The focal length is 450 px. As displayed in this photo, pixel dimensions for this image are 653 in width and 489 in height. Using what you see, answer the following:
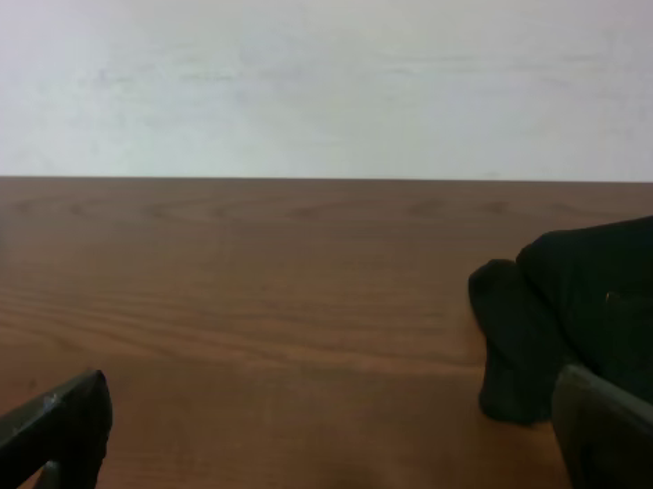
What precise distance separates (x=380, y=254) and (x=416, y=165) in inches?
7.16

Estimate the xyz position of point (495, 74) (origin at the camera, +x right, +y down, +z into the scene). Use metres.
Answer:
(0.194, -0.196, 0.512)

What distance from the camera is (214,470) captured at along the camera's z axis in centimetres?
26.4

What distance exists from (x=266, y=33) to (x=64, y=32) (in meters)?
0.270

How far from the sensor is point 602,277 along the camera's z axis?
1.029ft

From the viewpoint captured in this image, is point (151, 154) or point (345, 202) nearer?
point (345, 202)

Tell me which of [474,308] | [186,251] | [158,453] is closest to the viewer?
[158,453]

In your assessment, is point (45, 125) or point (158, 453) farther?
point (45, 125)

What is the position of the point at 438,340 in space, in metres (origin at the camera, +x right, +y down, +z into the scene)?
(0.086, 0.073, 0.345)

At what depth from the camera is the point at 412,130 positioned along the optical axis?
1.836 ft

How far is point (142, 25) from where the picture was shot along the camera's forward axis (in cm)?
55.0

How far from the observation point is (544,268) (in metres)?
0.334

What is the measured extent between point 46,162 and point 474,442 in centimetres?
69.9

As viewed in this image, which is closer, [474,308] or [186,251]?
[474,308]

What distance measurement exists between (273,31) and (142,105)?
211 mm

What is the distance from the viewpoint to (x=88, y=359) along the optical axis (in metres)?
0.349

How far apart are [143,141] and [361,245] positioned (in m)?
0.366

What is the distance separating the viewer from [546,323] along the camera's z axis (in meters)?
0.313

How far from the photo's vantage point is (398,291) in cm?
39.9

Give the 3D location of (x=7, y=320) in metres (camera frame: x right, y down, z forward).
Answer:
(-0.282, 0.067, 0.396)

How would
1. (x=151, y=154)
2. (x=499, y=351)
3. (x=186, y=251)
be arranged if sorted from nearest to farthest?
(x=499, y=351) < (x=186, y=251) < (x=151, y=154)

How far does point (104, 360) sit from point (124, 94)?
39.9 cm

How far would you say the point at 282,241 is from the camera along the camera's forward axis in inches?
19.14
